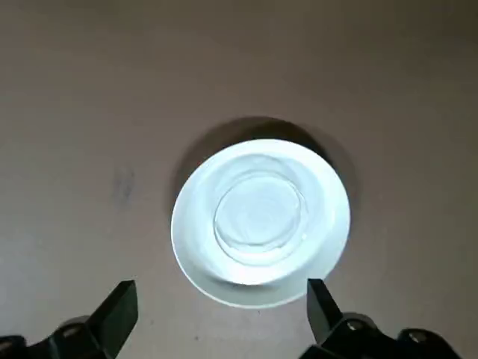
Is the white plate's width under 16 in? yes
